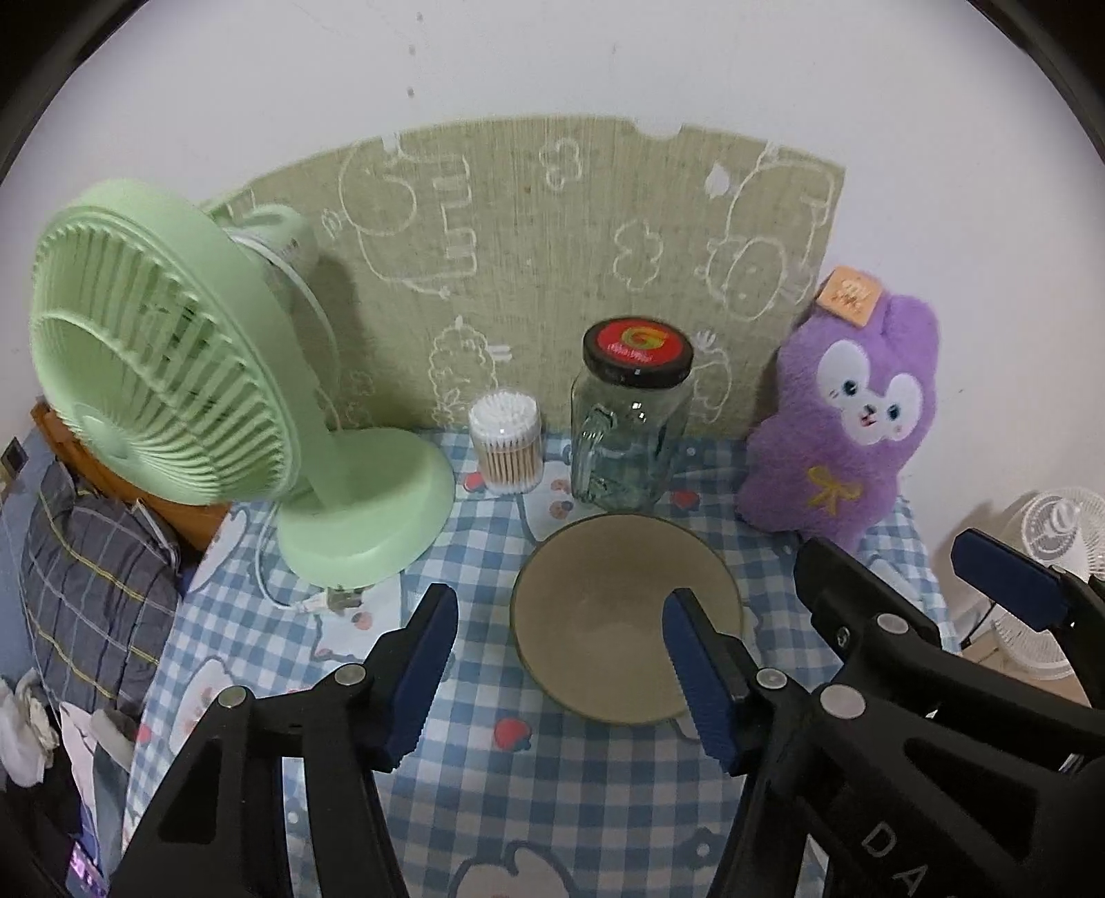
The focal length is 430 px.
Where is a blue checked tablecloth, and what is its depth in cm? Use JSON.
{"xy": [483, 780], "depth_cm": 20.8}
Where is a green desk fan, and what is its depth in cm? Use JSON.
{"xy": [206, 400], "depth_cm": 12.0}
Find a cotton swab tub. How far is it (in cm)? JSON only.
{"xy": [505, 441], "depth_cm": 31.0}
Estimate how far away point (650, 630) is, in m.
0.247
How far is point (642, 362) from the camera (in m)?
0.242
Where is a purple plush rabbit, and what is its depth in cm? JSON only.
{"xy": [842, 429], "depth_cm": 24.4}
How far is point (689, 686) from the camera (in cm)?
8.9
